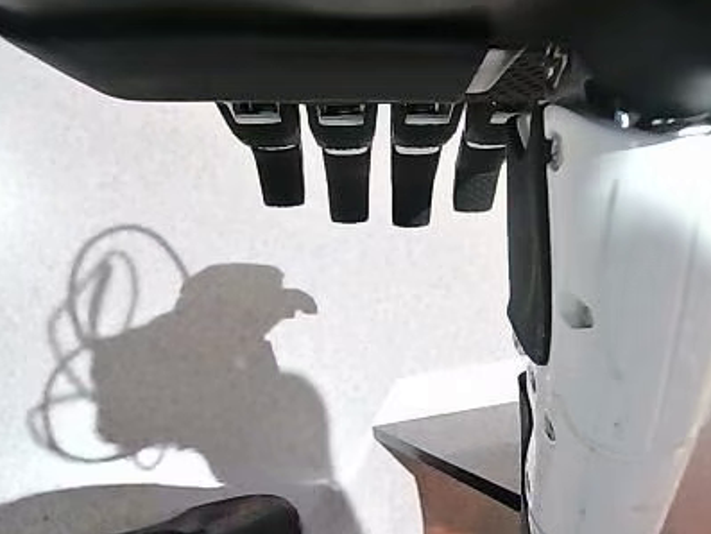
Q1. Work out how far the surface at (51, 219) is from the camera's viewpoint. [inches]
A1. Depth: 20.1 in.

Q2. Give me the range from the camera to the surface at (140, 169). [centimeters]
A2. I'd estimate 54.3 cm.

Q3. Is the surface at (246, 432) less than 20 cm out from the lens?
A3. No.

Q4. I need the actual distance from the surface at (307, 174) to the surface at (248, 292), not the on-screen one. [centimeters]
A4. roughly 13.8 cm

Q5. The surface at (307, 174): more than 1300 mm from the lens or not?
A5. No.

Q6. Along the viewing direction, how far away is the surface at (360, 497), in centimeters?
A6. 51.2 cm.

